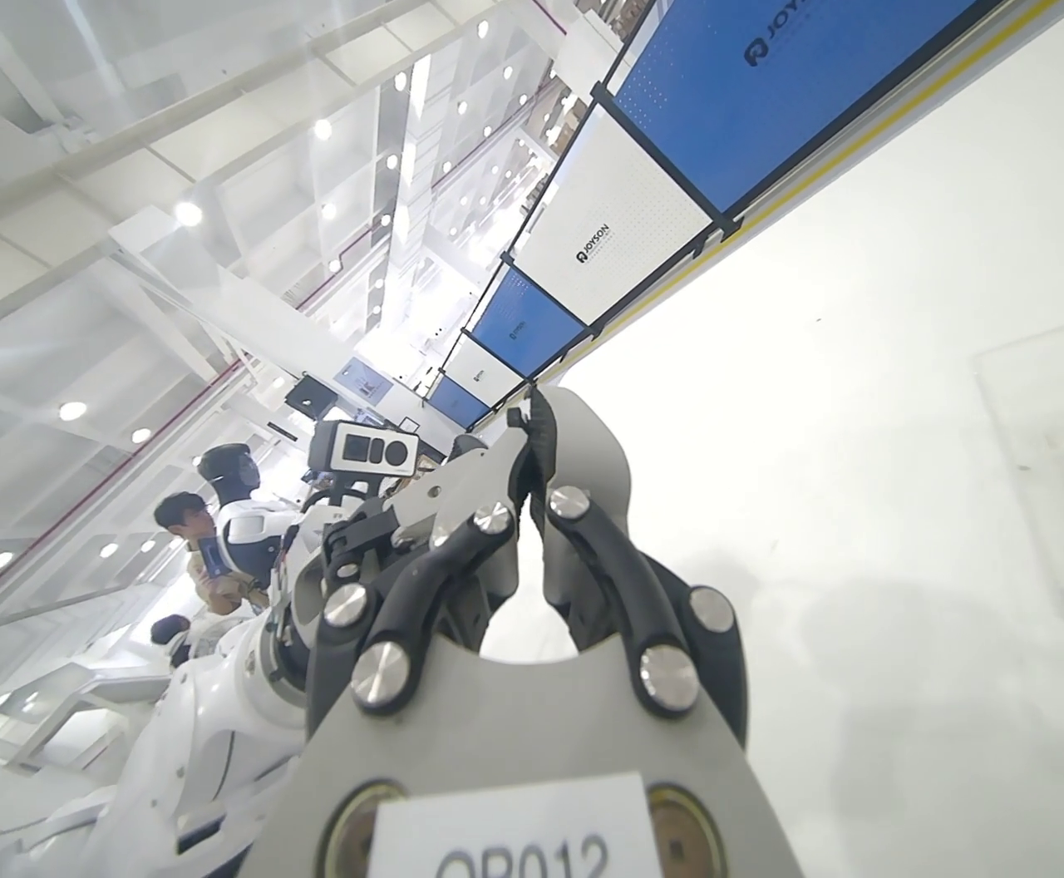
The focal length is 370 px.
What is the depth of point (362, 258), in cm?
474.7
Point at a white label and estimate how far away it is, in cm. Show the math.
Location: (588, 827)
Edges: (375, 825), (651, 825)
Size in pixels = 651 − 375 = 276 px
Actual size ≈ 3.3 cm
Depth = focal length × actual size ÷ size in pixels = 370 × 3.3 ÷ 276 = 4.4 cm
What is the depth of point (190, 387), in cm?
393.2
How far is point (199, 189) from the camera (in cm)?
275.3
